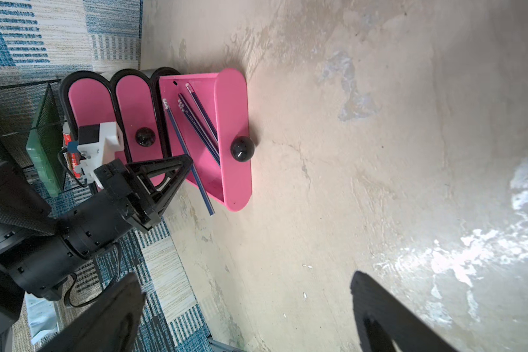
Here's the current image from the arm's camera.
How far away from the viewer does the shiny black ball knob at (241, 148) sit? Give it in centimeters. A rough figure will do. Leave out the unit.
27
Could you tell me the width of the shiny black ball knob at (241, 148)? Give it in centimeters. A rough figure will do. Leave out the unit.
3
